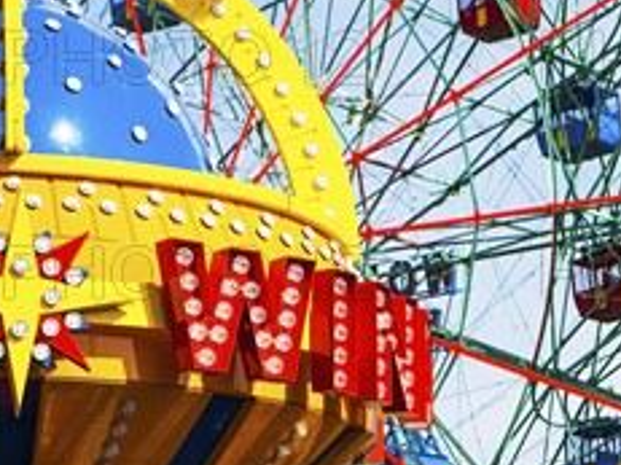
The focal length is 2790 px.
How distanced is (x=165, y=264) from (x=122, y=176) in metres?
0.71

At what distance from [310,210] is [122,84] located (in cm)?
146

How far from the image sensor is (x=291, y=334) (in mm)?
16880

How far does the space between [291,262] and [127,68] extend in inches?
81.9

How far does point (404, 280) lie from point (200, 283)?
33116 mm

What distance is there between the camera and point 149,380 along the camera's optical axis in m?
16.4

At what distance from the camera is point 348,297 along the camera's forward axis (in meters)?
17.4

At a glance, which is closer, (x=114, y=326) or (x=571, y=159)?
(x=114, y=326)

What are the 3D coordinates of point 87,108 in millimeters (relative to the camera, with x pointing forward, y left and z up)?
(17589, 1405, 778)

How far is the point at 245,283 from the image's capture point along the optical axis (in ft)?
54.6

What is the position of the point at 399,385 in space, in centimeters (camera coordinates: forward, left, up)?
(1808, -58, -99)

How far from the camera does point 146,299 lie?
16484mm

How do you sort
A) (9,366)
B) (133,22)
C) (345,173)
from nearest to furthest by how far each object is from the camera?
(9,366) < (345,173) < (133,22)

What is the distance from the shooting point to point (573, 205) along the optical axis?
49109mm

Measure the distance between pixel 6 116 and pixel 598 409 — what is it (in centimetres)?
3555

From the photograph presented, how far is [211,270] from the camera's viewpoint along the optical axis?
54.1ft

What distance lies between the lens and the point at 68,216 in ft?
54.1

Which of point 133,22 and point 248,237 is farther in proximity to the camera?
point 133,22

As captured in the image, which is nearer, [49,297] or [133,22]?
[49,297]

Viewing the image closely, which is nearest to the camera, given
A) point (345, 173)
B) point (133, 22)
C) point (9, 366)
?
point (9, 366)

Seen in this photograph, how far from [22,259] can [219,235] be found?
4.71 ft

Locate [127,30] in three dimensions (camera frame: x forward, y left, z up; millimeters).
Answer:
(51053, 3337, 3676)

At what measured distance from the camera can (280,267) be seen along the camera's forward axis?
664 inches
